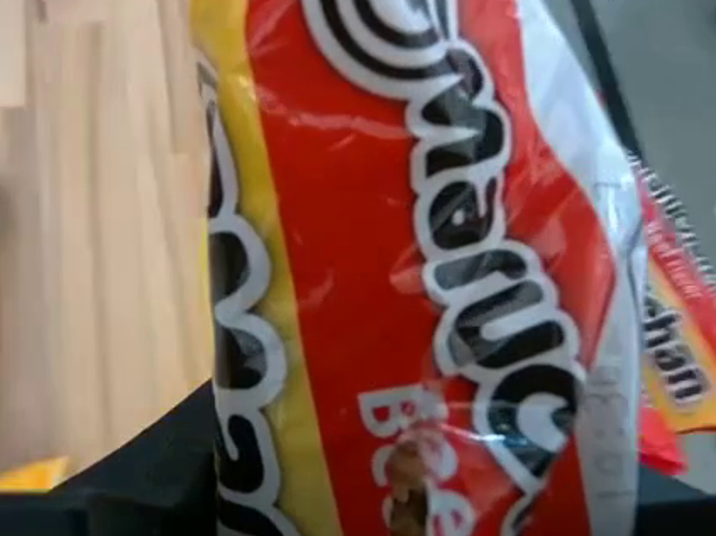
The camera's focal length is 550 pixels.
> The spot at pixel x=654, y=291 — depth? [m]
0.208 m
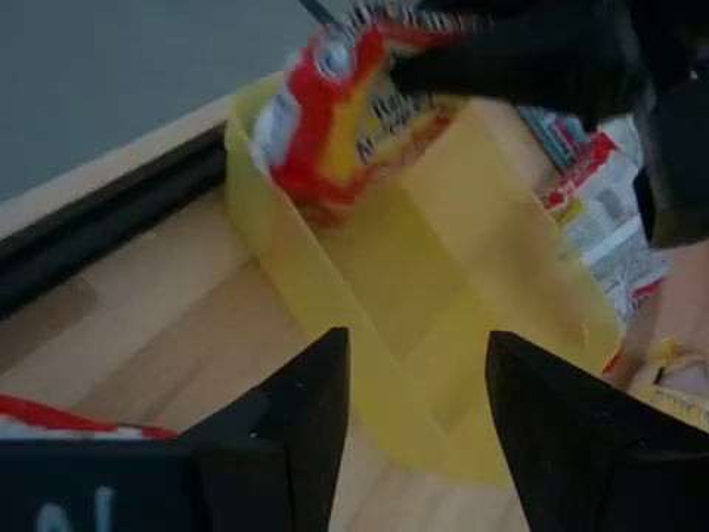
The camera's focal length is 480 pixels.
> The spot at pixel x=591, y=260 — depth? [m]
0.283 m
